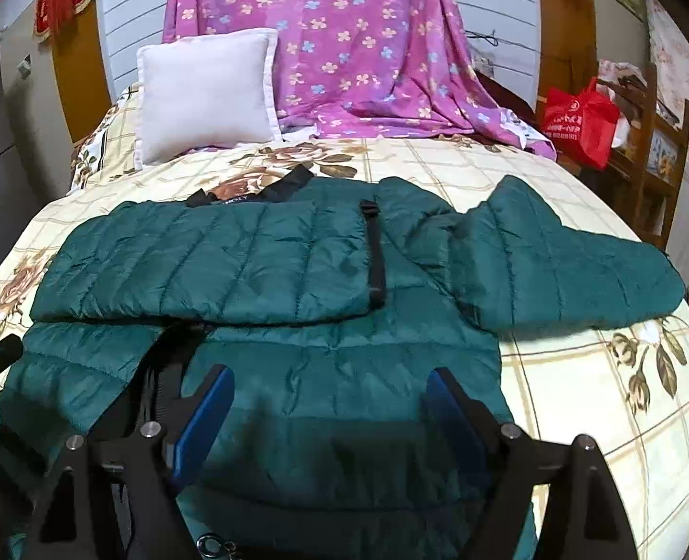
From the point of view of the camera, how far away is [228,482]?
10.8cm

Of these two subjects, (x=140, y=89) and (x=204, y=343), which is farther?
(x=140, y=89)

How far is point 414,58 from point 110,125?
0.997m

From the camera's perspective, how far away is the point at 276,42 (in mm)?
608

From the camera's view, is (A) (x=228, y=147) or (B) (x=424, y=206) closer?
(B) (x=424, y=206)

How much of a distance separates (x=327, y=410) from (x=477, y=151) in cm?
59.3

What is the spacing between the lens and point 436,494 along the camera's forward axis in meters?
0.104

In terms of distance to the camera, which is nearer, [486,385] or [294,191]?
[486,385]

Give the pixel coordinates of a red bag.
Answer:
(580,123)

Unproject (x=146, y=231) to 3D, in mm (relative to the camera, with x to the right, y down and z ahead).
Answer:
(-190, -49, 234)

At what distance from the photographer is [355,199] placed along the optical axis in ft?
0.957

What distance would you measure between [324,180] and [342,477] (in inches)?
11.93

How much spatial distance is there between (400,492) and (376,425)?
0.037 metres

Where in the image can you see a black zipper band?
(160, 385)

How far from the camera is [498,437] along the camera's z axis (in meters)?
0.068

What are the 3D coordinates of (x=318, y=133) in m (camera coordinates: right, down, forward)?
(-0.068, -0.408, 0.737)

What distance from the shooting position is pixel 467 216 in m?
0.219

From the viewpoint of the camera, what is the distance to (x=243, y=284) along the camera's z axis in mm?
191

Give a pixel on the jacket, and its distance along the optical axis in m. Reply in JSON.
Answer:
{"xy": [256, 261], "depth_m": 0.211}

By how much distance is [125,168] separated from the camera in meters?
0.627
